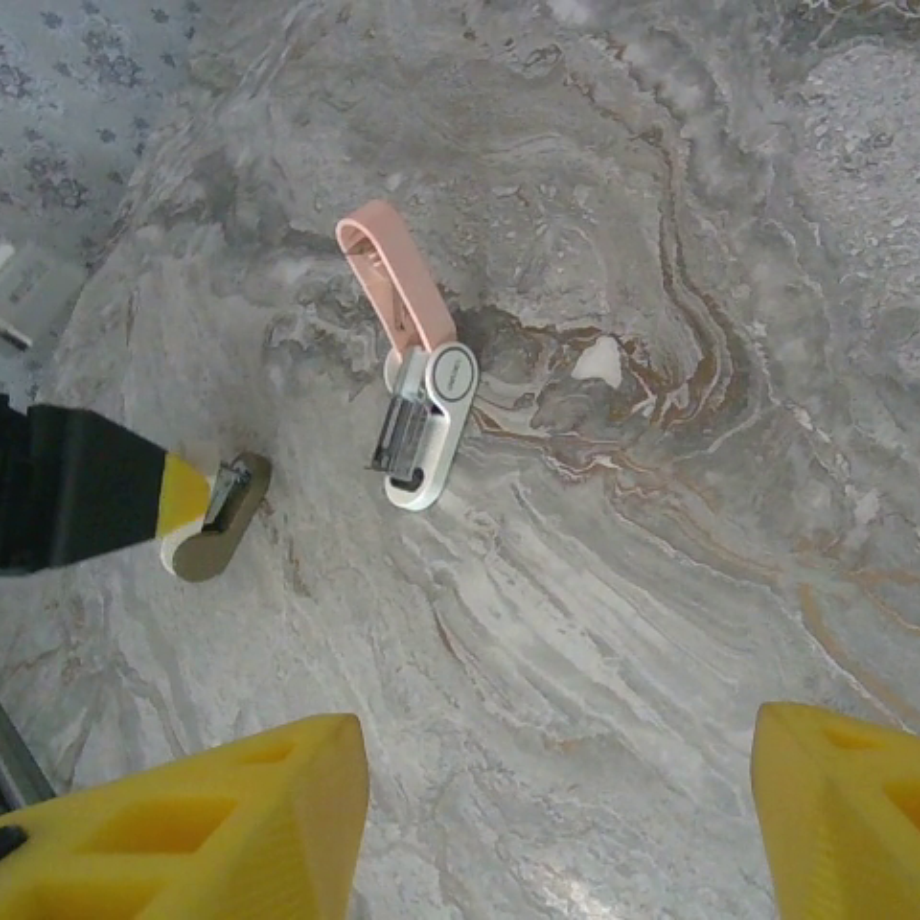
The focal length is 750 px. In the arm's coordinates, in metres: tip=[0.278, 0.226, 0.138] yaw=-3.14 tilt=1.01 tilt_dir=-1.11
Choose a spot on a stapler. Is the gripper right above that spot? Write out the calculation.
Stapler: pixel (424, 414)
Going straight down, the gripper lands at: (842, 761)
Gap right in the image ≈ -0.132 m
Gap up in the image ≈ 0.129 m
Image right, in the arm's axes = (cos(yaw), sin(yaw)) = (cos(-3.14), sin(-3.14)) = (-1.000, -0.002)
Image up, in the arm's axes = (-sin(yaw), cos(yaw)) = (0.002, -1.000)
Move = gap right × image right + gap up × image up = -0.132 × (-1.000, -0.002) + 0.129 × (0.002, -1.000) = (0.132, -0.129) m
Goal = tip + move = (0.278, 0.226) + (0.132, -0.129) = (0.410, 0.097) m
Length of the move = √(0.132² + (-0.129)²) = 0.185 m
Lined up (within 0.02 m)? 0.185 ≥ 0.02, so no
